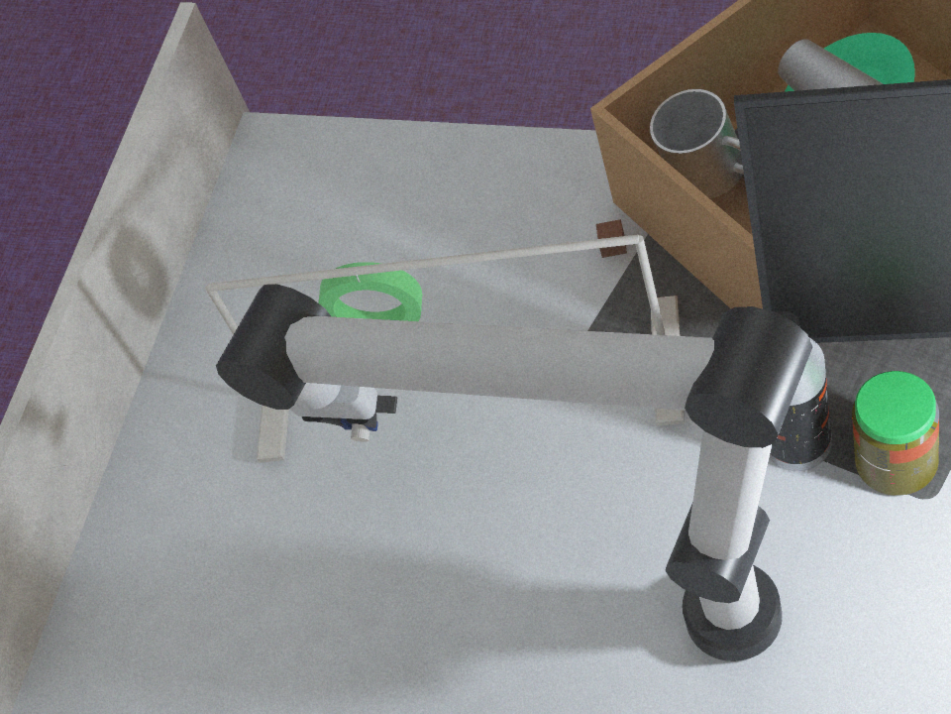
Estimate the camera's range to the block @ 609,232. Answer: I'd estimate 1.96 m.
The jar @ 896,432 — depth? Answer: About 1.65 m.
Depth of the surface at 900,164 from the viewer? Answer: Estimated at 1.50 m.
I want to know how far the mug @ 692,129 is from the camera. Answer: Depth: 1.95 m.
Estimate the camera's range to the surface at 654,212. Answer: Approximately 1.92 m.
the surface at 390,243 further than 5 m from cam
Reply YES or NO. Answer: NO
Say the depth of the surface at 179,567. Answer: The surface at 179,567 sits about 1.88 m away.
